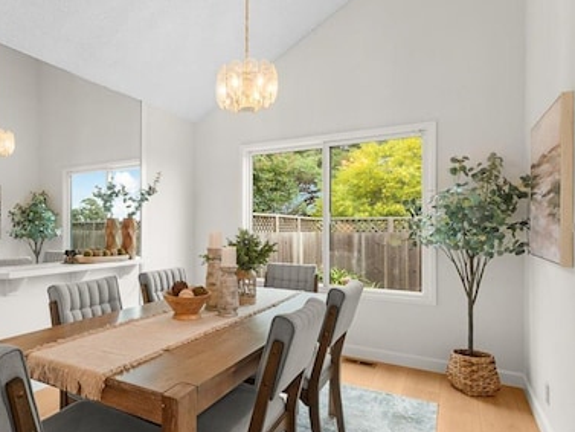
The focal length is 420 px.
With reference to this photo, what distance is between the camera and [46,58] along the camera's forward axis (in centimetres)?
284

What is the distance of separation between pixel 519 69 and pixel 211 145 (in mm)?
2796

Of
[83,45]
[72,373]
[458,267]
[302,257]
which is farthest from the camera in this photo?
[302,257]

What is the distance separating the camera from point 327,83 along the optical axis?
13.5 ft

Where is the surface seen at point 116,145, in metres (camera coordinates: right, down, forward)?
(-1.57, -0.64, 3.60)

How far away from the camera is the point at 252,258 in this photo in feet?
7.81

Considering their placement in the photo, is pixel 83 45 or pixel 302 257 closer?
pixel 83 45

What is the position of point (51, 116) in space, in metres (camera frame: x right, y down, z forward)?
(-1.83, -0.77, 2.96)

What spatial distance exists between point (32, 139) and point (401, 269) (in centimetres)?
323

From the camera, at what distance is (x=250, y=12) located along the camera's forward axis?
357 centimetres

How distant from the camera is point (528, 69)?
3.37 metres

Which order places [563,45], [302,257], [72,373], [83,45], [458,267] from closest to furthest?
1. [72,373]
2. [563,45]
3. [83,45]
4. [458,267]
5. [302,257]

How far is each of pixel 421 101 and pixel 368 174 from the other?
739 millimetres

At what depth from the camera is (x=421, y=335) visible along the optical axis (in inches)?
147

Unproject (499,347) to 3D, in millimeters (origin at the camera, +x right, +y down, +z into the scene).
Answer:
(1589, 1023, 3539)

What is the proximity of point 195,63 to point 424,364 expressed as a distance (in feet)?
10.9

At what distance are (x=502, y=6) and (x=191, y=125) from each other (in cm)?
295

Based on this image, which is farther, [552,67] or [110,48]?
[110,48]

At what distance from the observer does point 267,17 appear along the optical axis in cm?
371

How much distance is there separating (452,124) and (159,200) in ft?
8.83

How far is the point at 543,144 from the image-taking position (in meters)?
2.69

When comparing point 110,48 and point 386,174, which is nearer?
point 110,48

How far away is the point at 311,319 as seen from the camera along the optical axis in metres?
1.56
